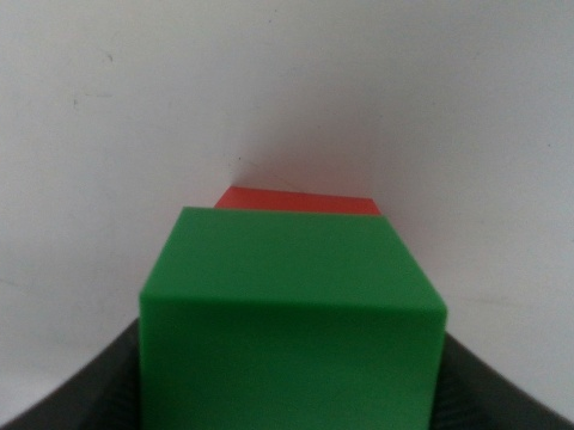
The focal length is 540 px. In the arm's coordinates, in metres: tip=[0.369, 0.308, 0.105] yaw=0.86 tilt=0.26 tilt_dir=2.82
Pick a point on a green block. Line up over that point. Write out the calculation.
Green block: at (292, 323)
Going straight down, the gripper lands at: (275, 363)
Offset right in the picture: about 0.004 m
Offset up in the picture: about 0.018 m
Picture right, in the arm's axes = (cos(yaw), sin(yaw)) = (cos(0.86), sin(0.86)) = (0.652, 0.758)
Picture up, in the arm's axes = (-sin(yaw), cos(yaw)) = (-0.758, 0.652)
Move = offset right * picture right + offset up * picture up = 0.004 * (0.652, 0.758) + 0.018 * (-0.758, 0.652) = (-0.011, 0.015) m
New position = tip + move = (0.369, 0.308) + (-0.011, 0.015) = (0.358, 0.323) m
Length of the move = sqrt((-0.011)^2 + 0.015^2) = 0.019 m
Lined up already (within 0.02 m)? 0.019 < 0.02, so yes
